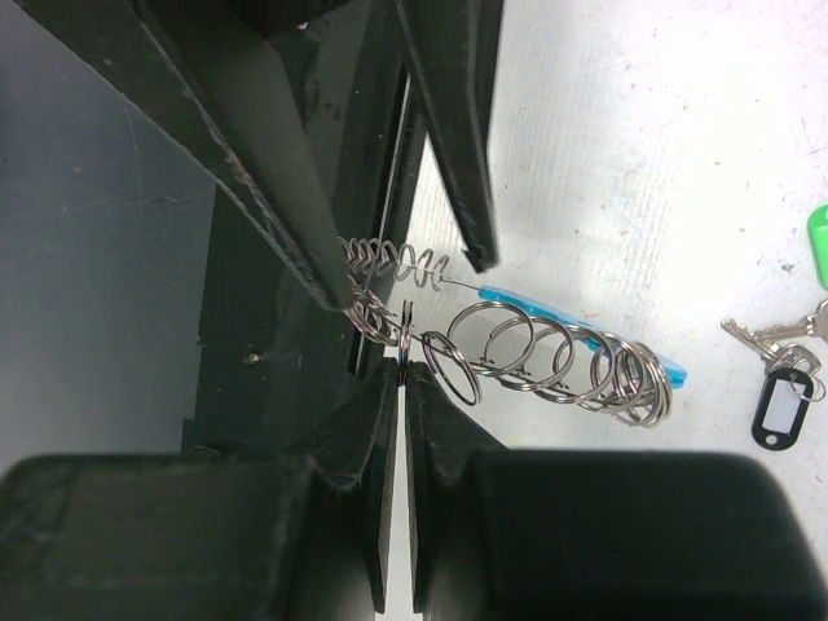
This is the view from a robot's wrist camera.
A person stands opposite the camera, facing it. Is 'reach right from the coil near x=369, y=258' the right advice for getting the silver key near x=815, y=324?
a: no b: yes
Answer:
a
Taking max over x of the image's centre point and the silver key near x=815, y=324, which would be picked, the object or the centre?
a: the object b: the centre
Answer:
a
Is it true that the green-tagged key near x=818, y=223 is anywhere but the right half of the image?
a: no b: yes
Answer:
a
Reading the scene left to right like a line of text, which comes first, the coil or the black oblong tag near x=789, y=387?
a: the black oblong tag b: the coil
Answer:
b
